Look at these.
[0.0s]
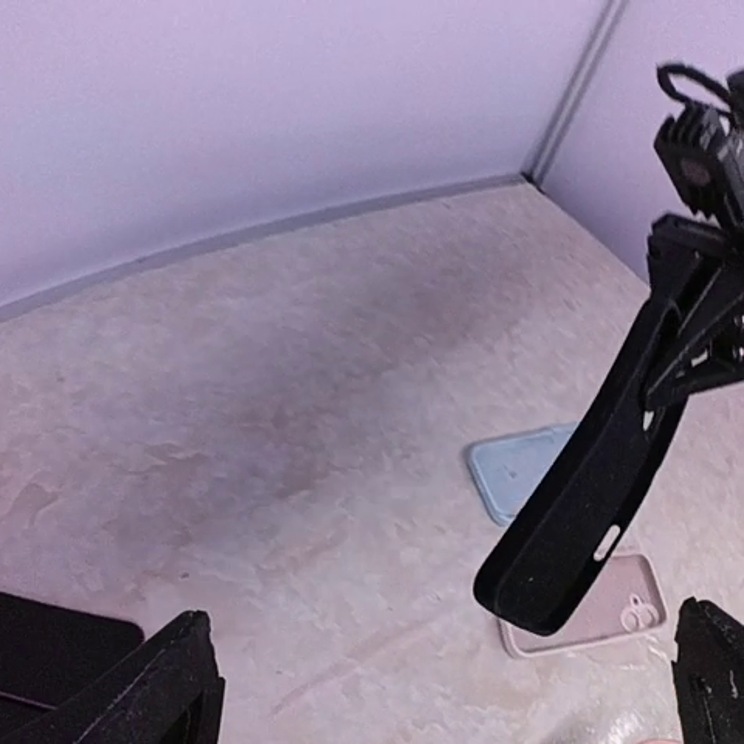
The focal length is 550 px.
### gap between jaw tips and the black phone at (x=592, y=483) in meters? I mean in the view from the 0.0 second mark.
0.131

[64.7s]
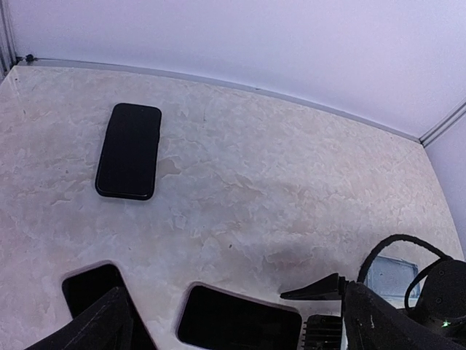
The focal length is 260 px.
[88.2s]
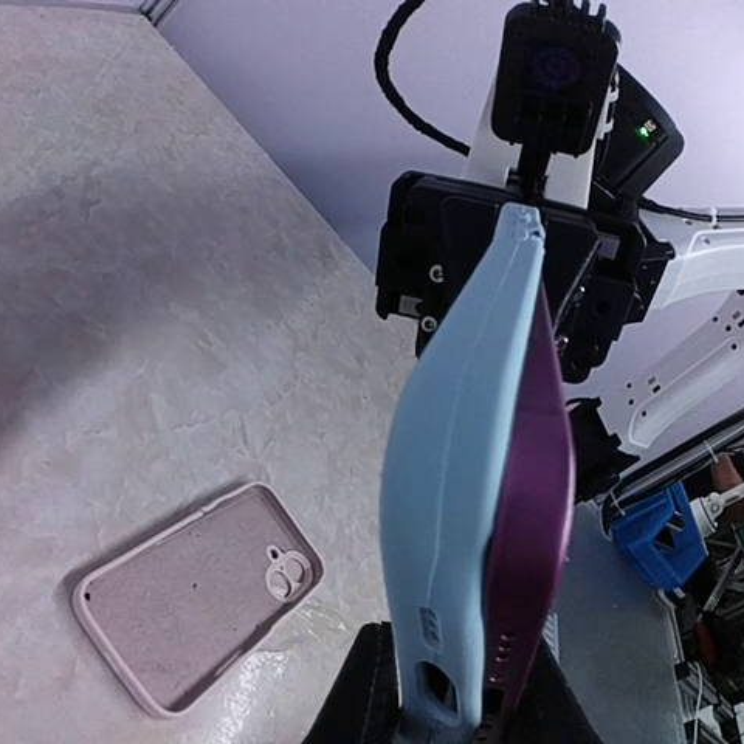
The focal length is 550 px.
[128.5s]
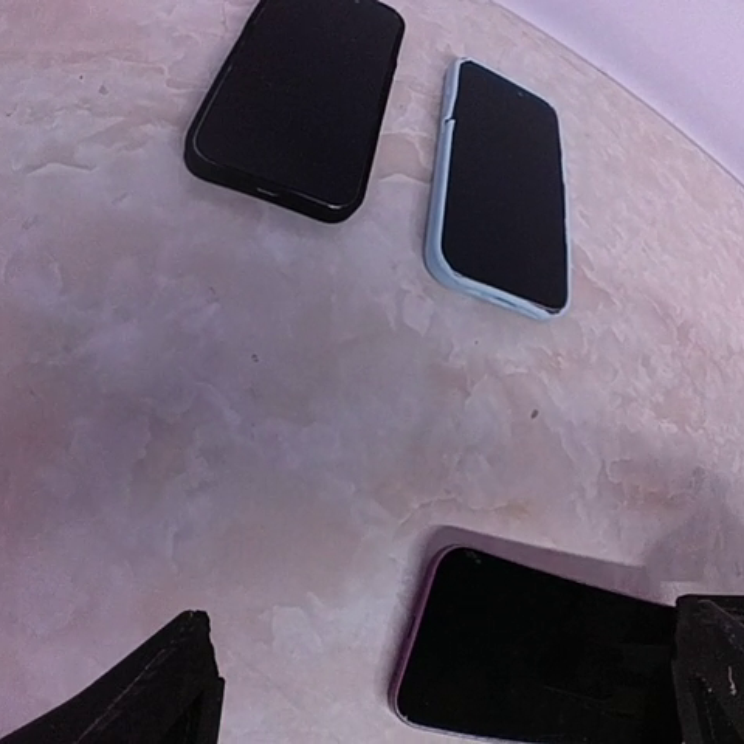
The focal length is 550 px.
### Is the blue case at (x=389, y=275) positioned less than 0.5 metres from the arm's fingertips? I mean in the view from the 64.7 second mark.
Yes.

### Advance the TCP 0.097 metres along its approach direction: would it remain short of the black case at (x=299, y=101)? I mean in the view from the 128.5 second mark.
Yes.

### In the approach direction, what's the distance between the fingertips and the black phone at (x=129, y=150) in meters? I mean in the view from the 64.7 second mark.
0.242

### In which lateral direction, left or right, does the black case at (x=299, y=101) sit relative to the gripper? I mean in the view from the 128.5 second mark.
left

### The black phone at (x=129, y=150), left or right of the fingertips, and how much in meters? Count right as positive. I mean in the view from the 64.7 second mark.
-0.138

